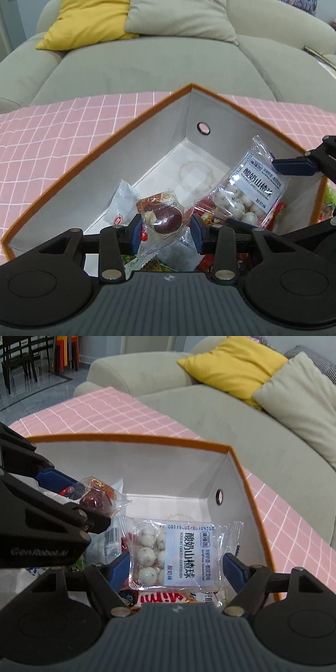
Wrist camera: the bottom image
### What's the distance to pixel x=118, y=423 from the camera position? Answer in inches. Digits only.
16.9

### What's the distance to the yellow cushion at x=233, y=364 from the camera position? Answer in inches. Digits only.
24.6

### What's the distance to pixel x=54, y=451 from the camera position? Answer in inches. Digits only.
8.6

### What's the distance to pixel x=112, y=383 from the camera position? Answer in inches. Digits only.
22.6

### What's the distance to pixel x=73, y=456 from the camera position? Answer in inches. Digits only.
9.1

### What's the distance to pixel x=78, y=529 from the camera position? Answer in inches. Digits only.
3.7

